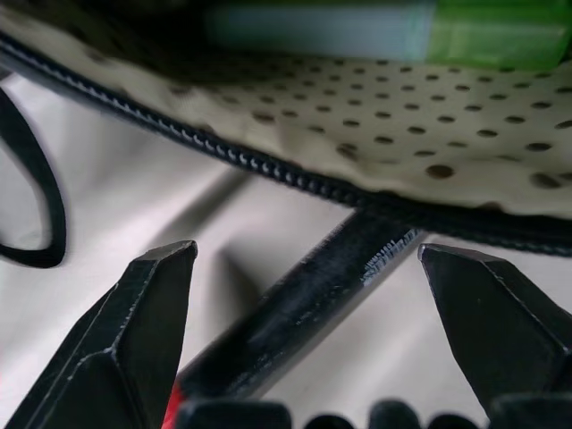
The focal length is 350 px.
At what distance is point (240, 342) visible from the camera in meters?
0.09

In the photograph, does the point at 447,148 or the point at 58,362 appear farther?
the point at 447,148

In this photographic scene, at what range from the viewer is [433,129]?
91 mm

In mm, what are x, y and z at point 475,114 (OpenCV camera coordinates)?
(54, -28, 99)

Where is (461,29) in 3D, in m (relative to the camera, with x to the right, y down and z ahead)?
(0.064, -0.066, 0.125)

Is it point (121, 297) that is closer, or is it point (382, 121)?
point (121, 297)

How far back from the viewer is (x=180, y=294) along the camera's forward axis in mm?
91

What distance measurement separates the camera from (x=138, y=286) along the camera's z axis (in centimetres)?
6.8

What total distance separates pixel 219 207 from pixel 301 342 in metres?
0.06

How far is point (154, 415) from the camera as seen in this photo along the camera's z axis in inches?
2.68

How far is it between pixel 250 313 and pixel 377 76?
9.5 centimetres

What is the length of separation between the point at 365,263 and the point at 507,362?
4.3 cm

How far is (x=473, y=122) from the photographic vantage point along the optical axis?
0.313ft

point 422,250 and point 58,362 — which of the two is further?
point 422,250

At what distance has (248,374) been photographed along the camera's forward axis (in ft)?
0.29

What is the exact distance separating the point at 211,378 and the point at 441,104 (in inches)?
3.97

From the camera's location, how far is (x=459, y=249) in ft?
0.29
